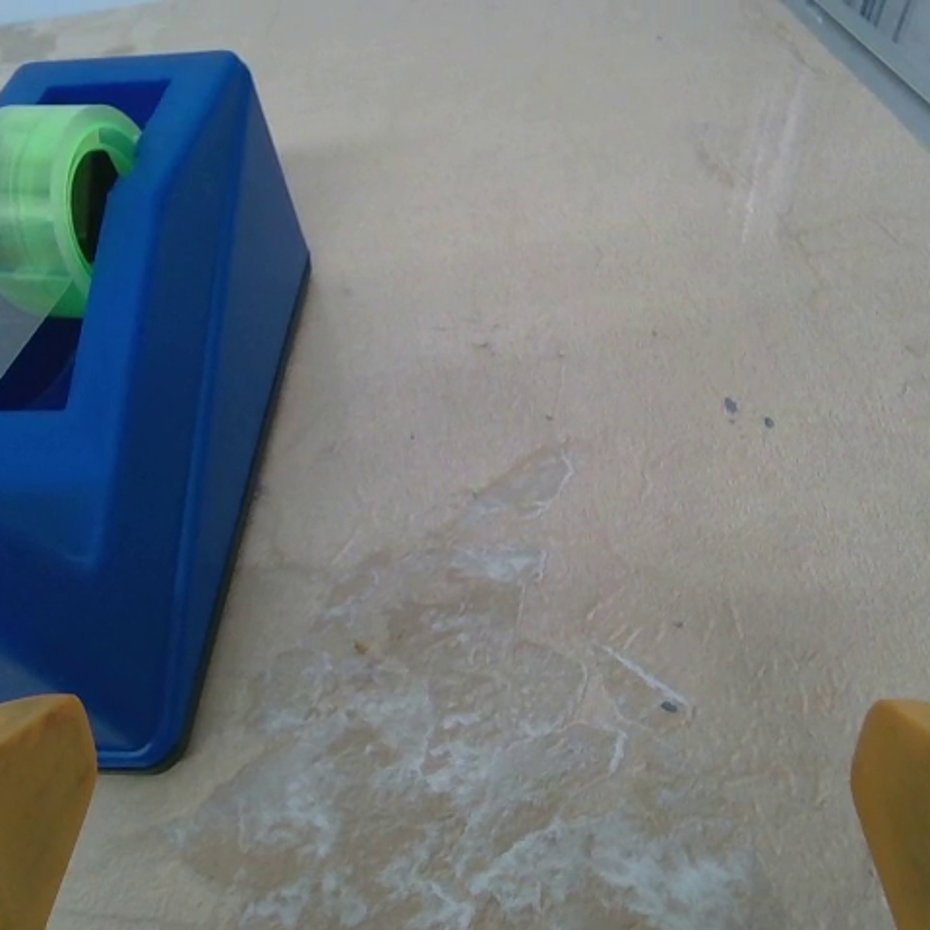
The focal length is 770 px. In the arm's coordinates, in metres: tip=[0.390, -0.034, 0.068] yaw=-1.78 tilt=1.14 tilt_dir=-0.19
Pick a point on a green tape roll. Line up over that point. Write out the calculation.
Green tape roll: at (47, 204)
Going straight down, the gripper lands at: (490, 840)
Offset right in the picture ≈ -0.076 m
Offset up in the picture ≈ 0.089 m
Picture right, in the arm's axes = (cos(yaw), sin(yaw)) = (cos(-1.78), sin(-1.78)) = (-0.208, -0.978)
Picture up, in the arm's axes = (-sin(yaw), cos(yaw)) = (0.978, -0.208)
Move = offset right × picture right + offset up × picture up = -0.076 × (-0.208, -0.978) + 0.089 × (0.978, -0.208) = (0.103, 0.056) m
Target = tip + move = (0.390, -0.034) + (0.103, 0.056) = (0.493, 0.022) m
Length of the move = √(0.103² + 0.056²) = 0.117 m
Lined up already (within 0.02 m)? 0.117 ≥ 0.02, so no
